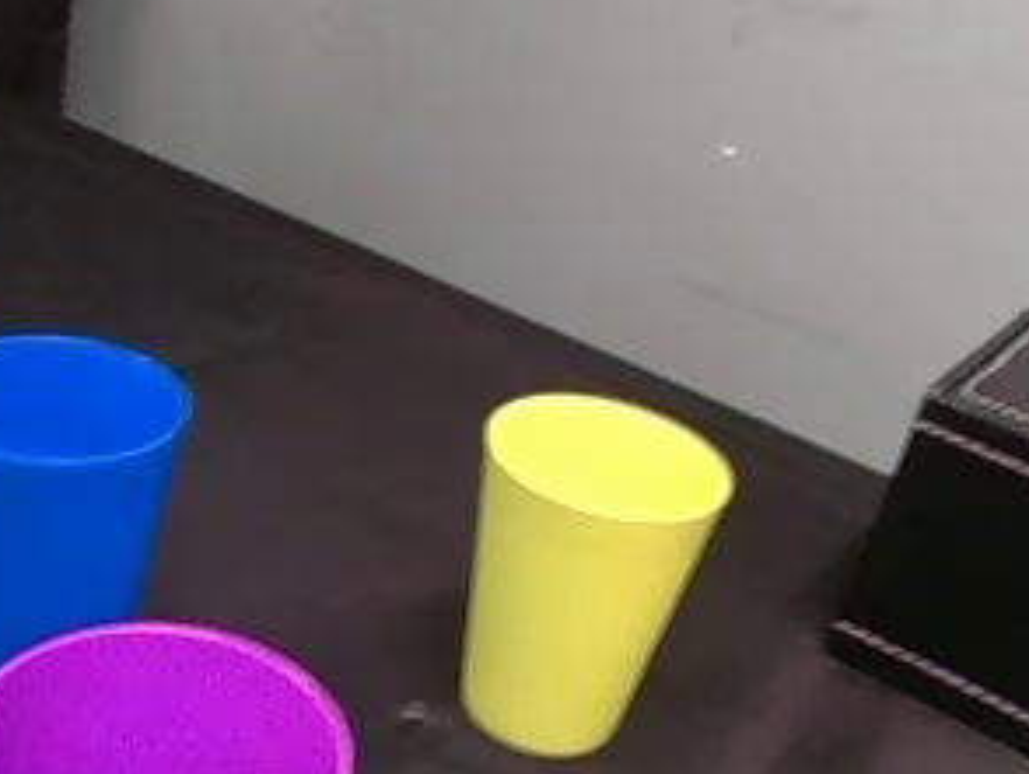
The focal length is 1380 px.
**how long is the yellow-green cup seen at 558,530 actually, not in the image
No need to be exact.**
~9 cm

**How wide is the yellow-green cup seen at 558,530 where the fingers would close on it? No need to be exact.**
~5 cm

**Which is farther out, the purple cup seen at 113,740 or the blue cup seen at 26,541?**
the blue cup

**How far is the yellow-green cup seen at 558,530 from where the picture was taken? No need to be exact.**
~33 cm

